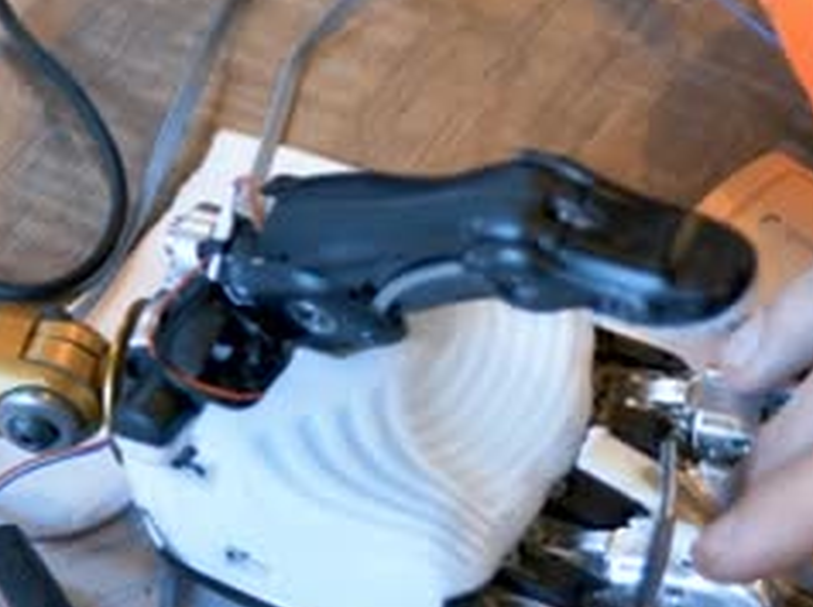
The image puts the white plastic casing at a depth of 664 mm.
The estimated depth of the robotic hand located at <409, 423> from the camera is 662 mm.
